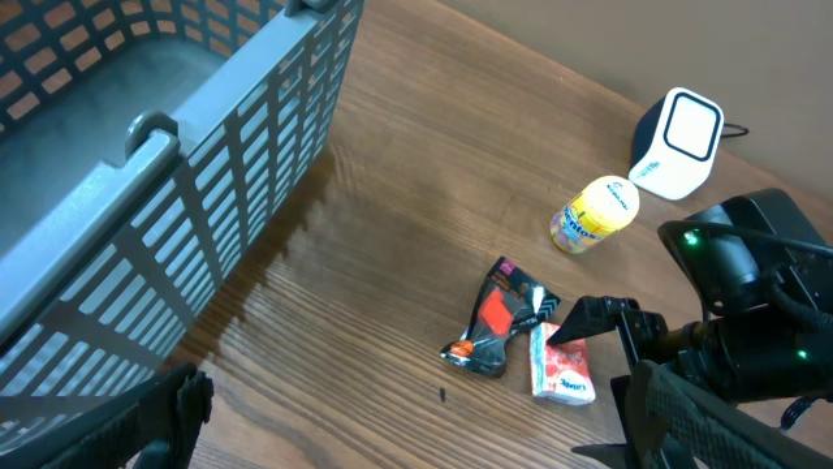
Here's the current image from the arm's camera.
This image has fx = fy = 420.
Operator: lateral offset of the can at (x=600, y=210) from the gripper fingers in centimeters? No need to be exact. Tell me briefly.
Robot: Roughly 19 cm to the right.
Operator: What's the distance from my viewpoint to the can at (x=600, y=210) in centimeters? No need to be exact. Tell me briefly.
Robot: Close to 44 cm.
